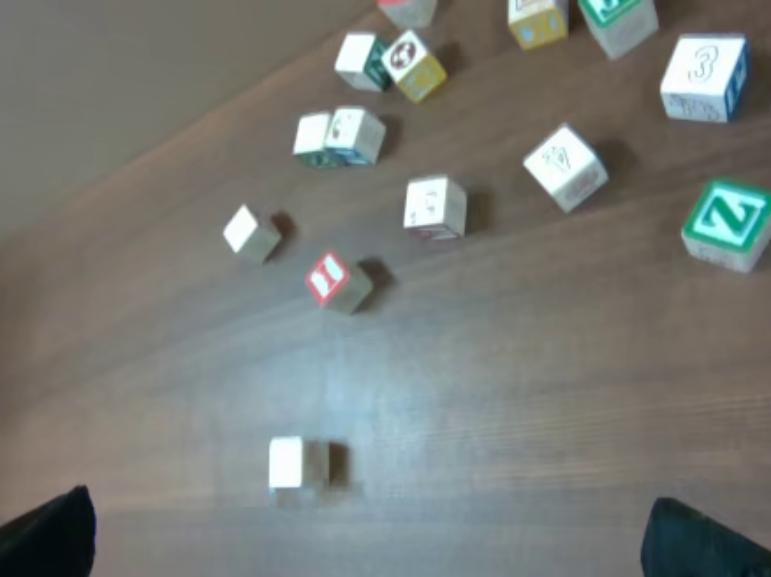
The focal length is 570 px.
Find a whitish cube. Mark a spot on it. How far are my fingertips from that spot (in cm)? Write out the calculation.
Where the fingertips would meet: pixel (368, 524), depth: about 9.5 cm
Whitish cube: pixel (564, 166), depth: about 31.2 cm
Ahead = object depth - fingertip depth = 31.2 - 9.5 = 21.7 cm
Right of the fingertips: about 10.7 cm
Down from the fingertips: about -11.6 cm
Straight-line distance = sqrt(ahead^2 + right^2 + down^2) = sqrt(21.7^2 + 10.7^2 + (-11.6)^2) = 26.8 cm
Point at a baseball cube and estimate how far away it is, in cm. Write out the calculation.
Location: (710, 64)
Edge pixels: (665, 73), (746, 79)
Apparent span = sqrt((746 - 665)^2 + (79 - 73)^2) = 81 px
True span: about 3.9 cm
Distance from the camera = focal length * true span / apparent span = 570 * 3.9 / 81 = 27.4 cm
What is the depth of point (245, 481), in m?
0.440
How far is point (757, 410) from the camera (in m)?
0.262
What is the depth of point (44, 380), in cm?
65.9
